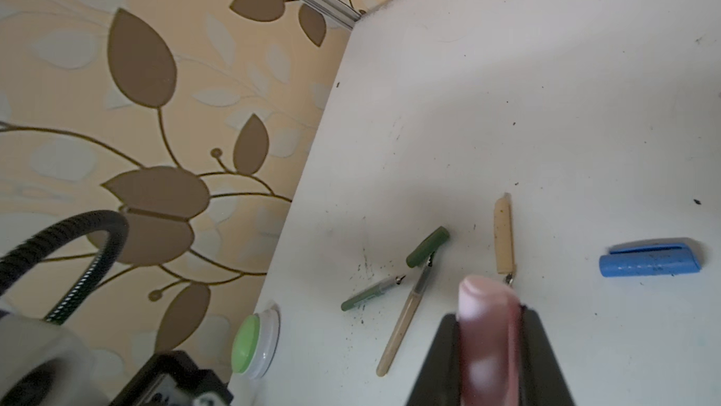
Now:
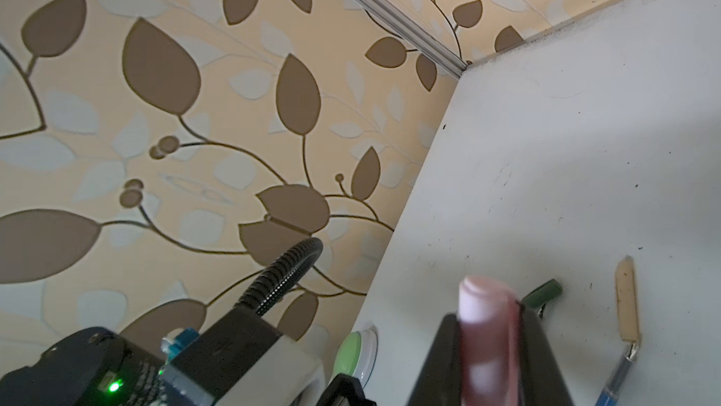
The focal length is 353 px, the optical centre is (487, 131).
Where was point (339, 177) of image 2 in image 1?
[216, 152]
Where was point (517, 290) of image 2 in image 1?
[410, 243]
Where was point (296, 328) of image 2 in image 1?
[186, 322]
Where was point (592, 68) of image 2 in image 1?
[476, 8]
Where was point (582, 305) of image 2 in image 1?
[467, 247]
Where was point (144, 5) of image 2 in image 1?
out of view
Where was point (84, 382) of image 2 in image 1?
out of view
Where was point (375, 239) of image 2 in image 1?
[271, 214]
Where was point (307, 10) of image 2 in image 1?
out of view
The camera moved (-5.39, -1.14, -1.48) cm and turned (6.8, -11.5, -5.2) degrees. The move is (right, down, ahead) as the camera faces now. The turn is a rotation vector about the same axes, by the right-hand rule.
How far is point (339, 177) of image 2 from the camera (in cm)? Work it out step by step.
Match in image 1: (216, 152)
Lens distortion: small
With the camera's turn undone = (216, 152) rotated by (-6.8, 11.5, 5.2) degrees = (310, 170)
Disparity in x = 310 - 339 = -29 px
Pixels from centre = 310 - 487 = -177 px
Depth = (focal length * move right - pixels from centre * move ahead) / disparity = (353 * (-5.39) - (-177) * (-1.48)) / (-29) = (-1902.67 - 261.96) / (-29) = -2164.63 / (-29) = 74.6 cm
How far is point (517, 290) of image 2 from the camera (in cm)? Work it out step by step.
Match in image 1: (410, 243)
Lens distortion: small, but non-square pixels can throw off triangulation
Depth: about 39.9 cm
